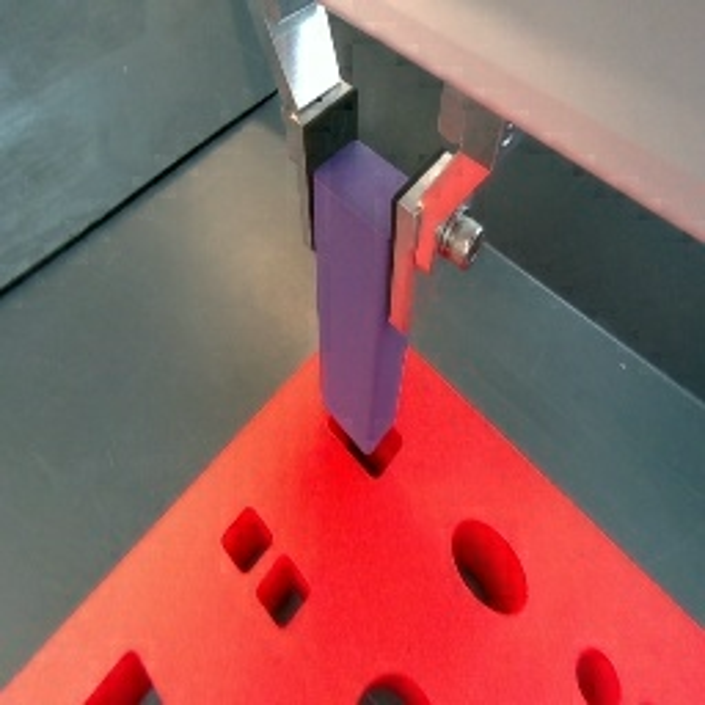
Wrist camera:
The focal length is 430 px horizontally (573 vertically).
Tell me the distance from the viewpoint to the block seen at (417,593). (Unit: cm)
18.8 centimetres
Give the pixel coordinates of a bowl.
I don't see a bowl.
Is the distance from the camera to pixel (681,274) smaller than the distance from the camera to pixel (367,483)? (Y/N)
N
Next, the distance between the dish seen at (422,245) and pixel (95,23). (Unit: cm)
I can't tell, because I don't see any dish.
Find any bar. Give the pixel, then the depth in cm.
(356,298), 14.5 centimetres
